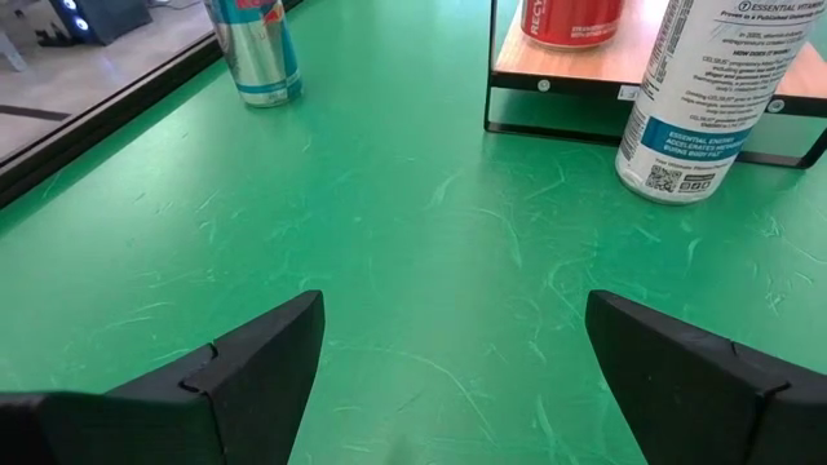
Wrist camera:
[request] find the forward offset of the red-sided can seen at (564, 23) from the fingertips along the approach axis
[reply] 0.212 metres.
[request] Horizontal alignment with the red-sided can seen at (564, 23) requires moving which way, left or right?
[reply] Right.
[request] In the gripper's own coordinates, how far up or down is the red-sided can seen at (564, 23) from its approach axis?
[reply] 0.094 metres up.
